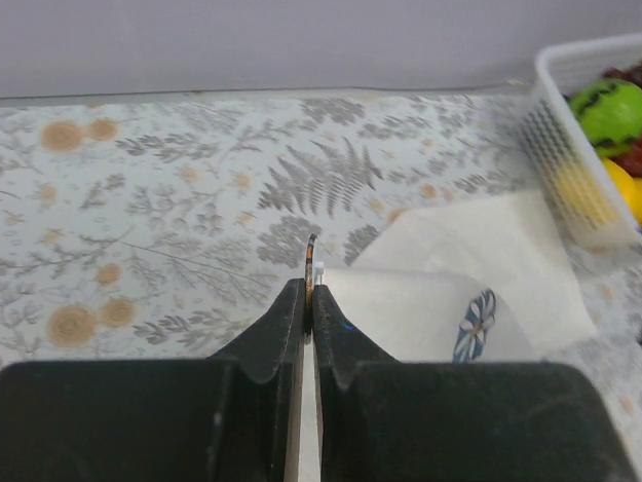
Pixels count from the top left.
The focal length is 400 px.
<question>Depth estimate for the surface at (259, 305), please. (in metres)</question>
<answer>Around 0.402 m.</answer>
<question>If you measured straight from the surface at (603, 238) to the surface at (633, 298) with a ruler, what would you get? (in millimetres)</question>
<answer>Around 111 mm.</answer>
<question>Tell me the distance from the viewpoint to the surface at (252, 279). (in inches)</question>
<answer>Around 16.1 in.</answer>
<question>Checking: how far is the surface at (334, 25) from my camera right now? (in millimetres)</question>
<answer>Around 448 mm.</answer>
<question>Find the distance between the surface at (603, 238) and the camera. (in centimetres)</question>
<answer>Around 46.5 cm.</answer>
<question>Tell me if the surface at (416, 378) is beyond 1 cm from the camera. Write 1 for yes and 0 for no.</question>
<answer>1</answer>
